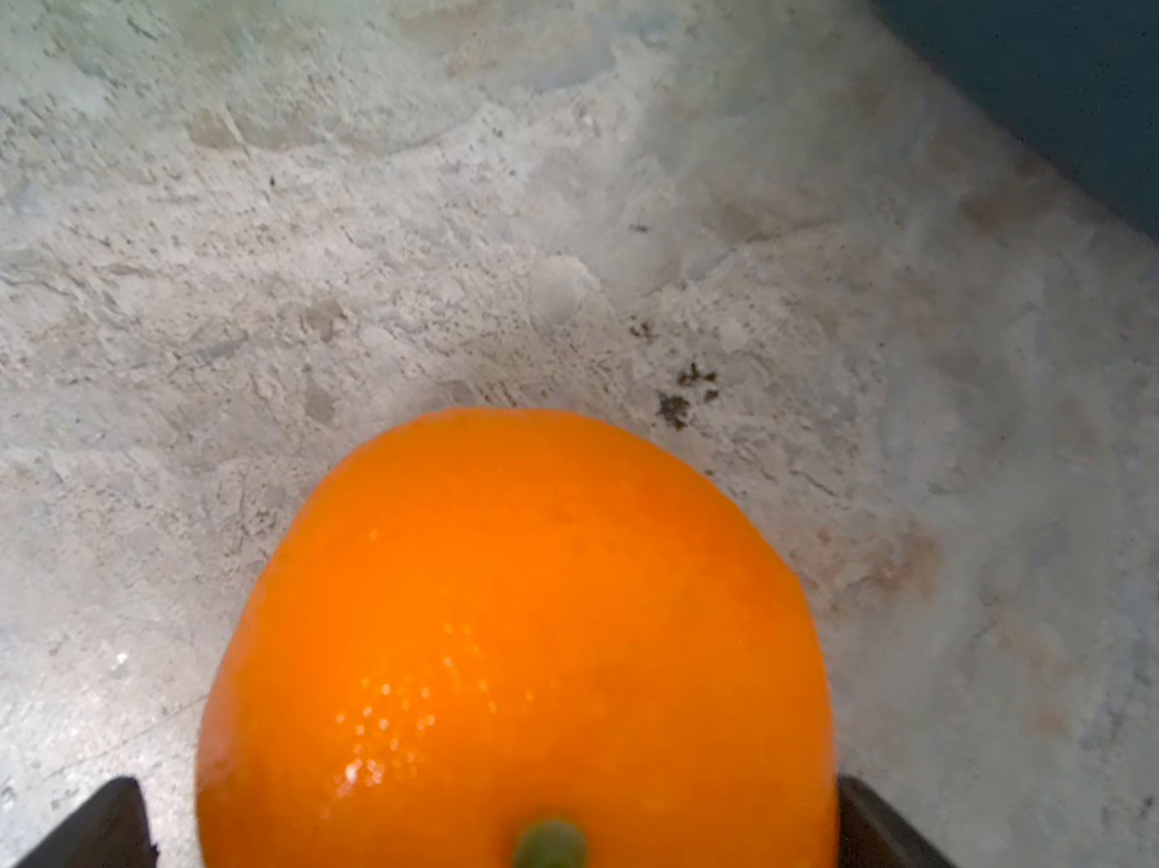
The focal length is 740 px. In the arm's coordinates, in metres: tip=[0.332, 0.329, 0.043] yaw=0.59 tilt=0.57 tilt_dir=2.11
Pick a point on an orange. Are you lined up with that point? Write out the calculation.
Orange: pixel (511, 694)
Going straight down, the gripper lands at: (477, 811)
Error right in the image ≈ 0.002 m
Error up in the image ≈ 0.021 m
Image right, in the arm's axes = (cos(yaw), sin(yaw)) = (cos(0.59), sin(0.59)) = (0.831, 0.556)
Image up, in the arm's axes = (-sin(yaw), cos(yaw)) = (-0.556, 0.831)
Move = error right · image right + error up · image up = 0.002 · (0.831, 0.556) + 0.021 · (-0.556, 0.831) = (-0.010, 0.019) m
Goal = tip + move = (0.332, 0.329) + (-0.010, 0.019) = (0.322, 0.348) m
Length of the move = √((-0.010)² + 0.019²) = 0.021 m
Lined up (within 0.02 m)? 0.021 ≥ 0.02, so no
